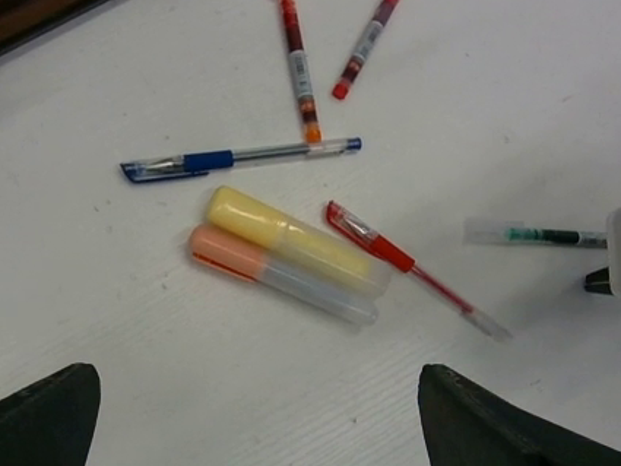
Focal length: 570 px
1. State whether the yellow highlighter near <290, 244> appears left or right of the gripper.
right
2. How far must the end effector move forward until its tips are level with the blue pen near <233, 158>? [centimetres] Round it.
21 centimetres
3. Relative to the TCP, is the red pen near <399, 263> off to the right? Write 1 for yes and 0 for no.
1
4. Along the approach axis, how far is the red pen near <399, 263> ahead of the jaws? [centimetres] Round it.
17 centimetres
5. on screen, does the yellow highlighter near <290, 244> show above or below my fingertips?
above
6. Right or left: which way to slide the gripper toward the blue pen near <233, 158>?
left
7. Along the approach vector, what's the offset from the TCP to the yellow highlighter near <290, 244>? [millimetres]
160 millimetres
